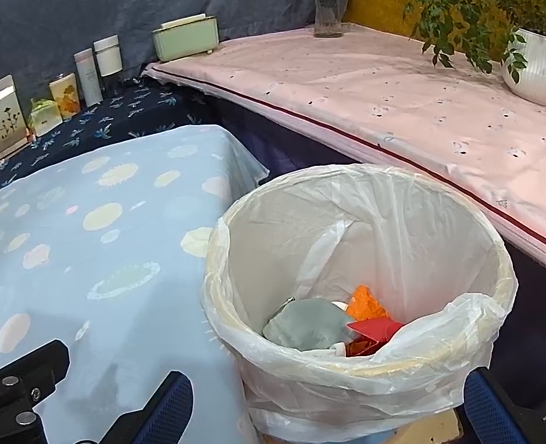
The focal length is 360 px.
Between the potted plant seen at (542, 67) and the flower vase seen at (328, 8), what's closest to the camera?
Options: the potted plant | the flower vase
the potted plant
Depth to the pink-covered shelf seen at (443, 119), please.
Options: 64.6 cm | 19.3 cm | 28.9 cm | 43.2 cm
43.2 cm
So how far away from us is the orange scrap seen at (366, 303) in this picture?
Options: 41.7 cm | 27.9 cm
41.7 cm
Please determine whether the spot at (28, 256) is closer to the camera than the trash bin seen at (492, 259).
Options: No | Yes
No
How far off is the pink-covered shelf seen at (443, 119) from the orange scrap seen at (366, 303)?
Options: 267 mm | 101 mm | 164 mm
267 mm
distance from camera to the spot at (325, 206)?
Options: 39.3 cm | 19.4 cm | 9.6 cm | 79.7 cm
39.3 cm
